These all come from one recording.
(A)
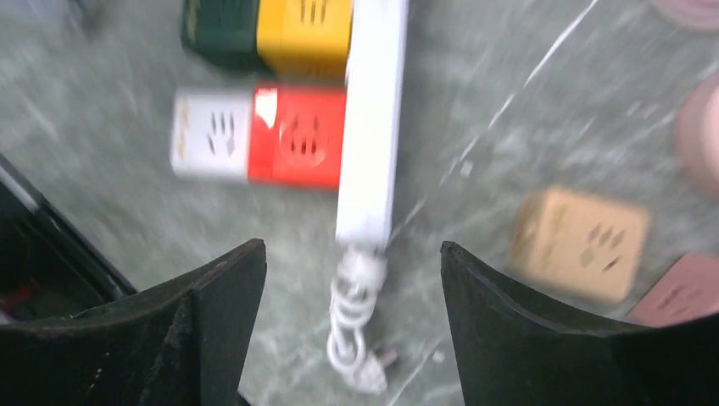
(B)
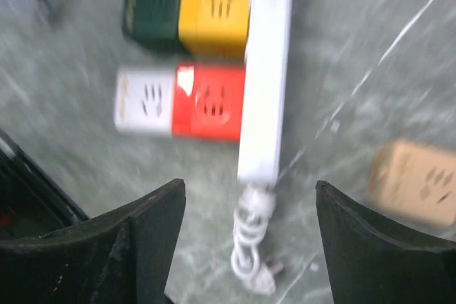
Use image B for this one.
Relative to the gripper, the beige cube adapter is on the right.
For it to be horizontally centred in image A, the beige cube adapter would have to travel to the left.
